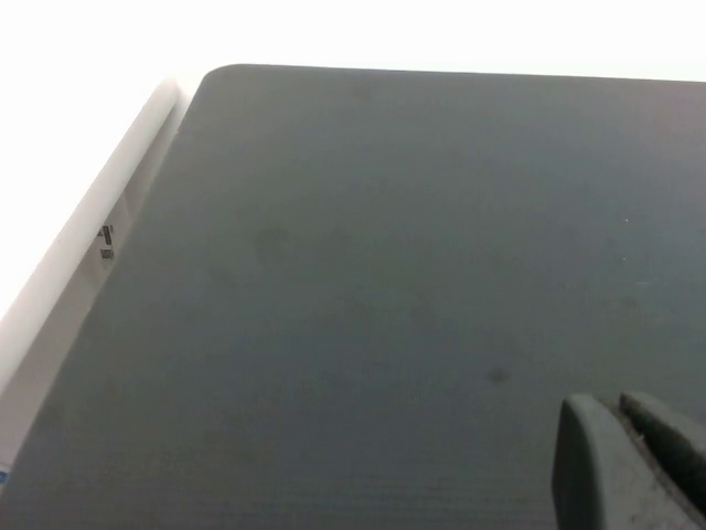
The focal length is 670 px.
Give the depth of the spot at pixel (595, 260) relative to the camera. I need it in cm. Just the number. 34.5
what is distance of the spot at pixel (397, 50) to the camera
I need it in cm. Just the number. 52.6
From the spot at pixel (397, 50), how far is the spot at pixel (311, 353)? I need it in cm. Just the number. 32.7
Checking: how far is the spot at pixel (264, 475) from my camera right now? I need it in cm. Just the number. 23.6
